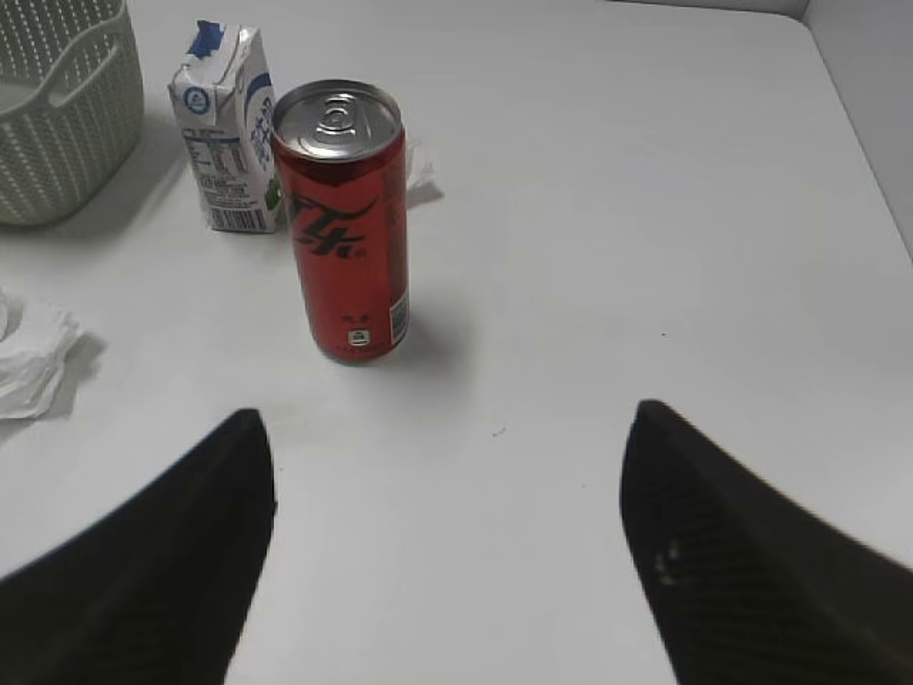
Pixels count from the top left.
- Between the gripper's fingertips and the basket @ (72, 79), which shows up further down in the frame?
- the gripper's fingertips
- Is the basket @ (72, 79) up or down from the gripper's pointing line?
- up
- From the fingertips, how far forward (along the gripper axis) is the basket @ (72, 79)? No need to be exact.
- about 0.32 m
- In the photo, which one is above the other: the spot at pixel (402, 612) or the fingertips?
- the fingertips
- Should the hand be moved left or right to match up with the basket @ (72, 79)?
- left
